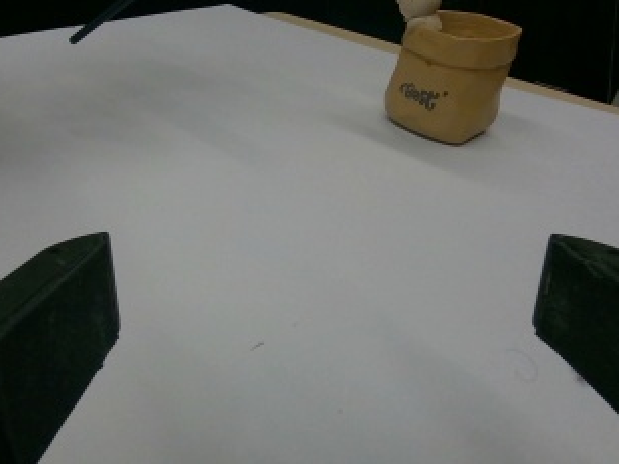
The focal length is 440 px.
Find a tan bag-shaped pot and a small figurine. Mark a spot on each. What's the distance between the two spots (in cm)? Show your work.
Tan bag-shaped pot: pixel (452, 65), depth ≈ 29.2 cm
Small figurine: pixel (418, 11), depth ≈ 29.7 cm
Gap in the image plane ≈ 4.4 cm
Depth gap = 29.7 − 29.2 = 0.5 cm
Total distance = √(gap in the image plane² + depth gap²) = √(4.4² + 0.5²) = 4.4 cm
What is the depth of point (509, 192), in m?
0.28
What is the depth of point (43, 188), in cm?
27.0
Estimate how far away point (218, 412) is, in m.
0.16
